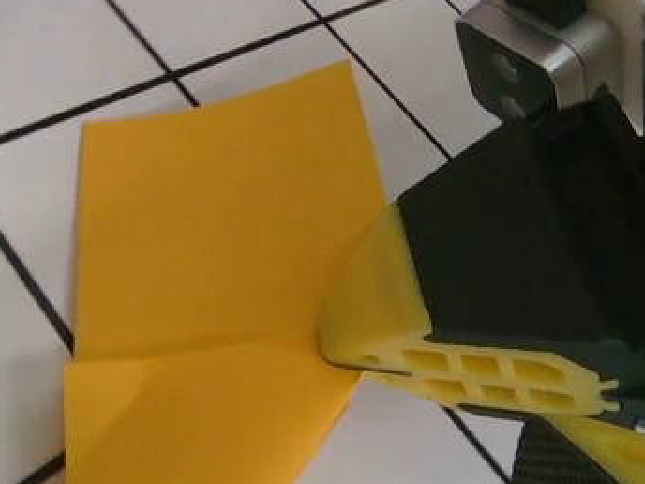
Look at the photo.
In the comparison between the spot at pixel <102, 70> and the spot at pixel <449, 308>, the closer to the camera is the spot at pixel <449, 308>.
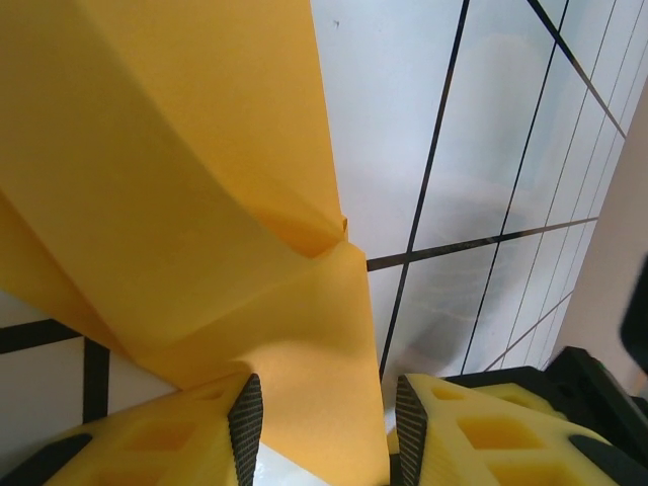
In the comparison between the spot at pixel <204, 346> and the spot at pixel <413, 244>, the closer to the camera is the spot at pixel <204, 346>.
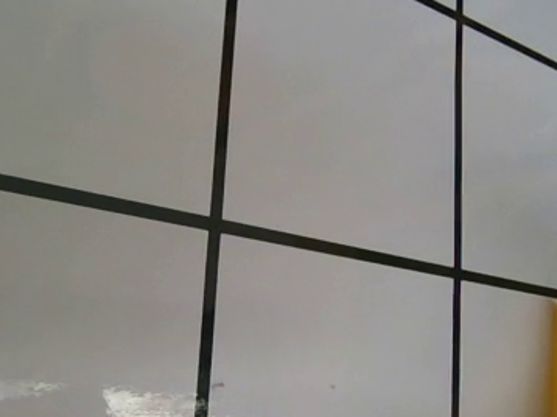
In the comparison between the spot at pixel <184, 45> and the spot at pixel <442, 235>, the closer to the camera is the spot at pixel <184, 45>.
